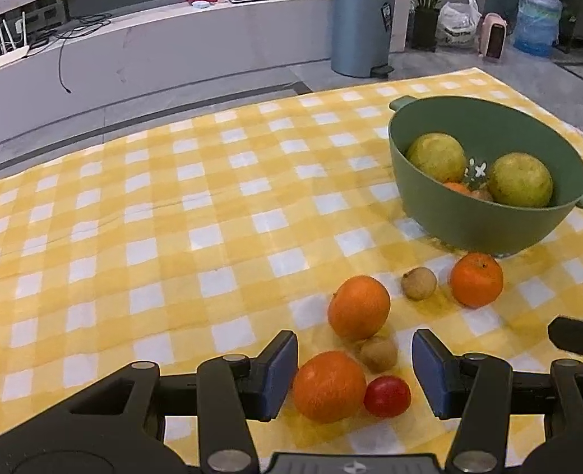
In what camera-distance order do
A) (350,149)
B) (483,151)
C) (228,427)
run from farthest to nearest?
(350,149), (483,151), (228,427)

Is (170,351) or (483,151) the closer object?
(170,351)

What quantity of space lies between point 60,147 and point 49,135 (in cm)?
14.6

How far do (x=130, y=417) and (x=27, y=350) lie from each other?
0.967 ft

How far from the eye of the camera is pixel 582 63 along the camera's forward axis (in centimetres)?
198.2

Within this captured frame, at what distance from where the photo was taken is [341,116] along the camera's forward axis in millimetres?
537

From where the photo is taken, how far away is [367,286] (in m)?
0.282

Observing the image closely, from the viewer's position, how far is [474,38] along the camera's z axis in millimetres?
1893

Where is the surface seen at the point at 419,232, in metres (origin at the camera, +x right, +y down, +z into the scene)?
(0.117, -0.004, 0.372)

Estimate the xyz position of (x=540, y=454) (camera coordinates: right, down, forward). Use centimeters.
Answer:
(3.8, 3.5, 5.1)

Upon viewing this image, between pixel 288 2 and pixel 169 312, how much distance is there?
1570 mm

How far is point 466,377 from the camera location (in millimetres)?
104

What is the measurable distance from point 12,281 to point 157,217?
168mm

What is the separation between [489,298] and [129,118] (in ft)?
4.834

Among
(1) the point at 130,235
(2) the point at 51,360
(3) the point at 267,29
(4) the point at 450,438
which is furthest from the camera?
(3) the point at 267,29

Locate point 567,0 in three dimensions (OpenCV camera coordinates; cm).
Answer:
(166.3, -152.1, 188.6)

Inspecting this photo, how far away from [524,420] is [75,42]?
169.3 cm

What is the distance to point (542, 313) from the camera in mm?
296

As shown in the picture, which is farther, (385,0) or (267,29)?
(267,29)

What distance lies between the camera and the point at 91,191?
44.0cm

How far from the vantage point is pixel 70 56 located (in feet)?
4.377

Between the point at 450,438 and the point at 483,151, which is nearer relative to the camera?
the point at 450,438

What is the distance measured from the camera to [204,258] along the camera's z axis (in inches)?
14.16
